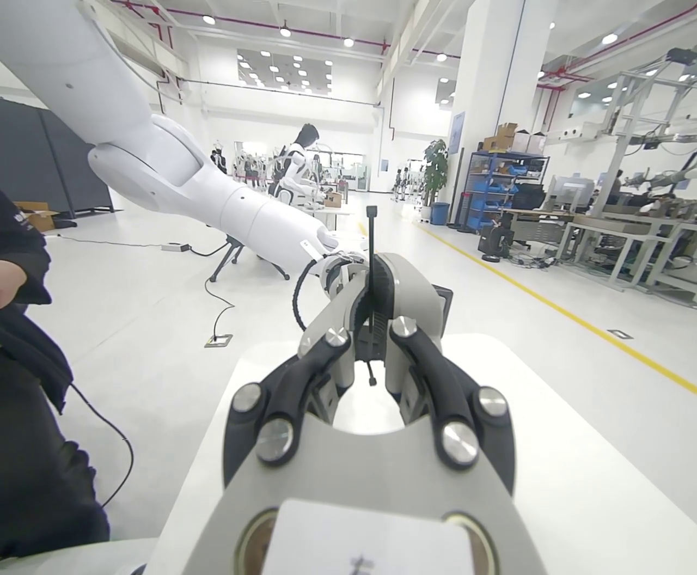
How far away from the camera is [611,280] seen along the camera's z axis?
2849mm

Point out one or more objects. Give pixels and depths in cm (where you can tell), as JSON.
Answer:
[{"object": "flat grey palm plate", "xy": [370, 478], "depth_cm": 5.2}, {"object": "ribbed black cable", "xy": [295, 298]}]

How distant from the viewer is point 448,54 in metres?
6.015

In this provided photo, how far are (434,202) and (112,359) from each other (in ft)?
18.101

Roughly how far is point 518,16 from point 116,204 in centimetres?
785.4

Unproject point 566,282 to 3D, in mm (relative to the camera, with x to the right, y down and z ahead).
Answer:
(2393, 168, 2939)

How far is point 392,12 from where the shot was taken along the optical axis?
5.191 metres

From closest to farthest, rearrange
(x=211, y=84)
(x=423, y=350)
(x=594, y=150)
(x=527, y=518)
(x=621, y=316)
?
1. (x=423, y=350)
2. (x=527, y=518)
3. (x=621, y=316)
4. (x=594, y=150)
5. (x=211, y=84)

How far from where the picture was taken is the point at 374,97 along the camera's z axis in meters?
6.523

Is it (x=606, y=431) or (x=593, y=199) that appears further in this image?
(x=593, y=199)

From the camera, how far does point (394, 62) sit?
5.840m

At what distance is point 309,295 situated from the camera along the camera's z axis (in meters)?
2.168

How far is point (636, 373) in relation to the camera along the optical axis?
1.552m

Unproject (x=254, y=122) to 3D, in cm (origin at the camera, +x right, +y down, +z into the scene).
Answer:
(-296.4, -378.7, 623.8)

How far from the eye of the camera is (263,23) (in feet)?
17.619

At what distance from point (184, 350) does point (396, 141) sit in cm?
688.8

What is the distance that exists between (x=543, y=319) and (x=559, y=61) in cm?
669.7

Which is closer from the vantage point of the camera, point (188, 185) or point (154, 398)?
point (188, 185)
